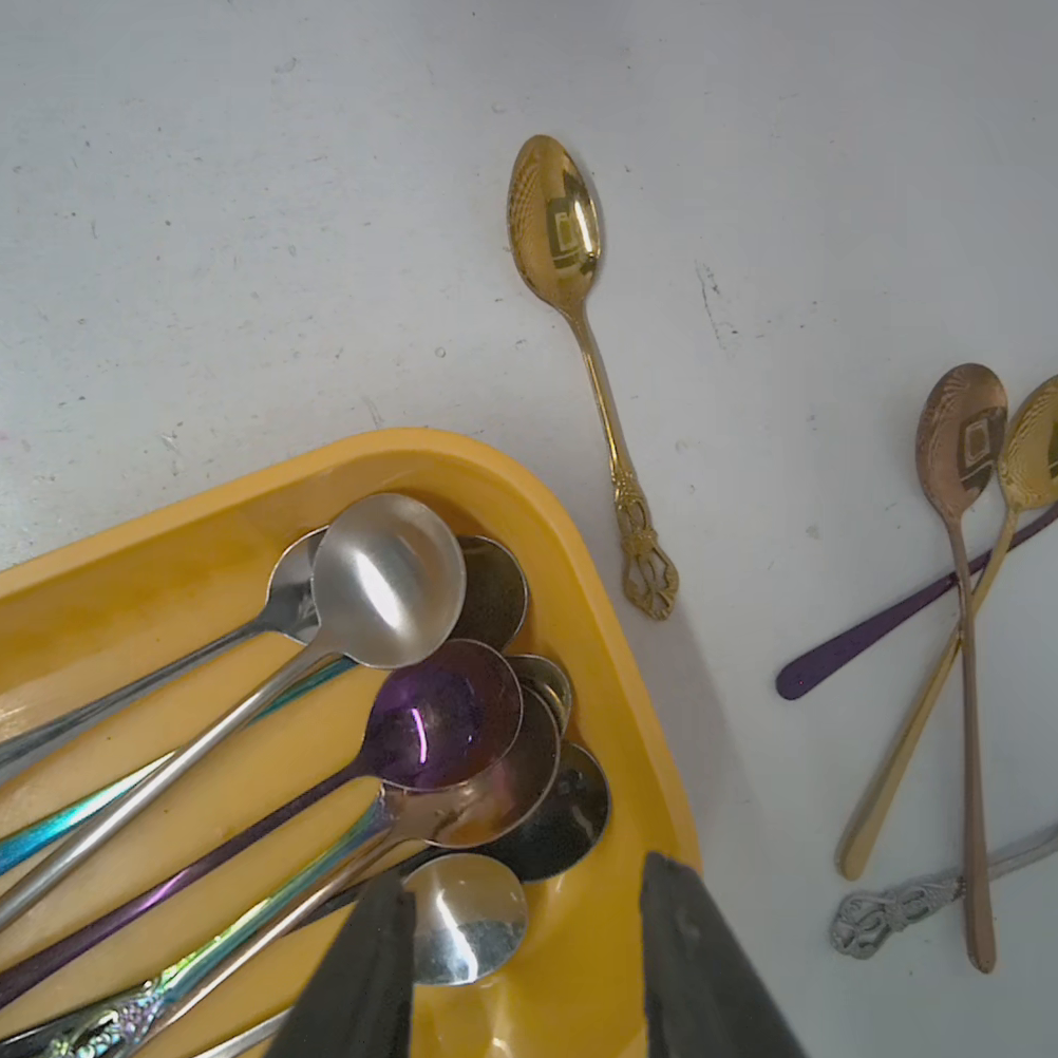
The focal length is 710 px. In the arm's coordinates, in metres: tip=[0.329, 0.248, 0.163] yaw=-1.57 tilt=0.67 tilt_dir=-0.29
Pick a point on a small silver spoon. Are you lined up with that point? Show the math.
Small silver spoon: at (467, 914)
Going straight down, the gripper lands at: (396, 746)
Offset right in the image ≈ 0.024 m
Offset up in the image ≈ -0.048 m
Image right, in the arm's axes = (cos(yaw), sin(yaw)) = (cos(-1.57), sin(-1.57)) = (0.001, -1.000)
Image up, in the arm's axes = (-sin(yaw), cos(yaw)) = (1.000, 0.001)
Move = offset right * image right + offset up * image up = 0.024 * (0.001, -1.000) + (-0.048) * (1.000, 0.001) = (-0.048, -0.024) m
Target = tip + move = (0.329, 0.248) + (-0.048, -0.024) = (0.281, 0.224) m
Length of the move = sqrt((-0.048)^2 + (-0.024)^2) = 0.054 m
Lined up (within 0.02 m)? 0.054 >= 0.02, so no
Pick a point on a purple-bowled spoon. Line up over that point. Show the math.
Purple-bowled spoon: at (434, 716)
Going straight down, the gripper lands at: (396, 746)
Offset right in the image ≈ 0.010 m
Offset up in the image ≈ 0.008 m
Image right, in the arm's axes = (cos(yaw), sin(yaw)) = (cos(-1.57), sin(-1.57)) = (0.001, -1.000)
Image up, in the arm's axes = (-sin(yaw), cos(yaw)) = (1.000, 0.001)
Move = offset right * image right + offset up * image up = 0.010 * (0.001, -1.000) + 0.008 * (1.000, 0.001) = (0.008, -0.010) m
Target = tip + move = (0.329, 0.248) + (0.008, -0.010) = (0.337, 0.238) m
Length of the move = sqrt(0.008^2 + (-0.010)^2) = 0.013 m
Lined up before moving (within 0.02 m)? 0.013 < 0.02, so yes
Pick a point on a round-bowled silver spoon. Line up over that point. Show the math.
Round-bowled silver spoon: at (388, 580)
Going straight down, the gripper lands at: (396, 746)
Offset right in the image ≈ -0.005 m
Offset up in the image ≈ 0.044 m
Image right, in the arm's axes = (cos(yaw), sin(yaw)) = (cos(-1.57), sin(-1.57)) = (0.001, -1.000)
Image up, in the arm's axes = (-sin(yaw), cos(yaw)) = (1.000, 0.001)
Move = offset right * image right + offset up * image up = -0.005 * (0.001, -1.000) + 0.044 * (1.000, 0.001) = (0.044, 0.005) m
Target = tip + move = (0.329, 0.248) + (0.044, 0.005) = (0.373, 0.253) m
Length of the move = sqrt(0.044^2 + 0.005^2) = 0.044 m
Lined up before moving (within 0.02 m)? 0.044 >= 0.02, so no
